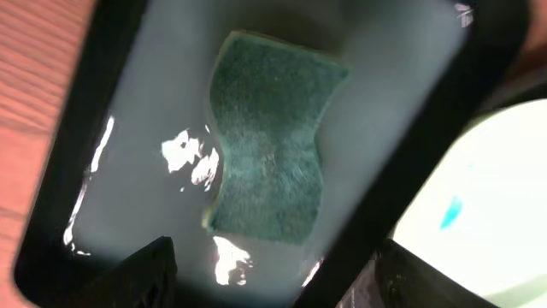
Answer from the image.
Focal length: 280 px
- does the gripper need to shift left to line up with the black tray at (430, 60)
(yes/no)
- No
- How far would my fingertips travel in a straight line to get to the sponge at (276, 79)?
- 3.5 in
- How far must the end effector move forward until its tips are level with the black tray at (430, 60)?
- 4.4 in
